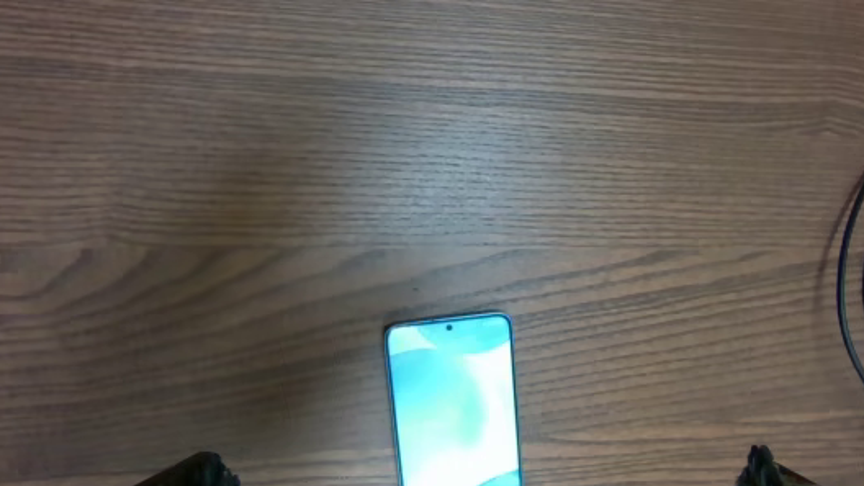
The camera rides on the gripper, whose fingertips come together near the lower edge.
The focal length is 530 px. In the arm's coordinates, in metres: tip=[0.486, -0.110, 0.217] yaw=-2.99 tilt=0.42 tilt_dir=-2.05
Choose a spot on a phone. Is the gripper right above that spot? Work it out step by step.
Phone: pixel (450, 365)
Going straight down, the gripper lands at: (391, 307)
Gap right in the image: about 0.033 m
Gap up in the image: about -0.034 m
Image right, in the arm's axes = (cos(yaw), sin(yaw)) = (cos(-2.99), sin(-2.99)) = (-0.989, -0.151)
Image up, in the arm's axes = (-sin(yaw), cos(yaw)) = (0.151, -0.989)
Move = gap right * image right + gap up * image up = 0.033 * (-0.989, -0.151) + (-0.034) * (0.151, -0.989) = (-0.038, 0.029) m
Target = tip + move = (0.486, -0.110) + (-0.038, 0.029) = (0.448, -0.081) m
Distance to move = sqrt((-0.038)^2 + 0.029^2) = 0.048 m
Lined up (within 0.02 m)? 0.048 >= 0.02, so no
